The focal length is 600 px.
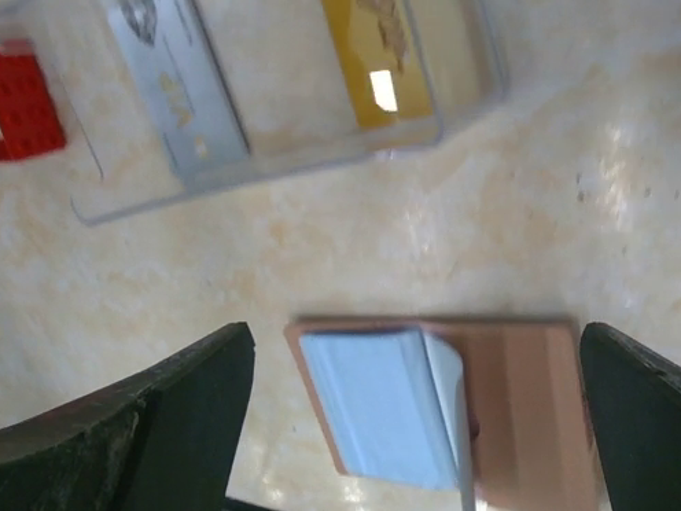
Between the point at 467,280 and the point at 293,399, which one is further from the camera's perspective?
the point at 293,399

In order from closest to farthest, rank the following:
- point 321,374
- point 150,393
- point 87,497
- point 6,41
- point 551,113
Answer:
point 87,497 < point 150,393 < point 551,113 < point 321,374 < point 6,41

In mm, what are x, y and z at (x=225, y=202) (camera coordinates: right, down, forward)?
(-60, -28, 331)

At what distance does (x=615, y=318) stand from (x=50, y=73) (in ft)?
1.104

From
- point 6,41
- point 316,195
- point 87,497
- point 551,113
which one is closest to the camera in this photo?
point 87,497

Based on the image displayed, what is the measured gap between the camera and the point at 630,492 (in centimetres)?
10.6

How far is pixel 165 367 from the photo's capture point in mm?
115

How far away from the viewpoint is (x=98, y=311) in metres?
0.448

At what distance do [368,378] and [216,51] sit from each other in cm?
17.8

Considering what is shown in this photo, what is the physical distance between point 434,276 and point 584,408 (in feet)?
0.294

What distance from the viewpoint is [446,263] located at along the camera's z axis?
0.268 m

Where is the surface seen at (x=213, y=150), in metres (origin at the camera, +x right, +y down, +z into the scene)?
(-0.064, -0.054, 0.320)

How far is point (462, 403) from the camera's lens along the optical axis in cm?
28.8

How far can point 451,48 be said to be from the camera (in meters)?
0.227

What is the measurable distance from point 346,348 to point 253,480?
0.175 meters

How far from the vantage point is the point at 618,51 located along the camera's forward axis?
0.632ft

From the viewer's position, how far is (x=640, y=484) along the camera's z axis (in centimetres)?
10.1

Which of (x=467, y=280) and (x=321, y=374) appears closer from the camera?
(x=467, y=280)

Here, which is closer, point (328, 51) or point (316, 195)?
point (328, 51)

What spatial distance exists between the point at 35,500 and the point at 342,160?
0.723 ft

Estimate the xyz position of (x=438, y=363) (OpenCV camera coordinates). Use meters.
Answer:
(0.049, 0.053, 0.288)

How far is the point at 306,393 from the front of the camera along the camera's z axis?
0.361 m

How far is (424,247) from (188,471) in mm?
177
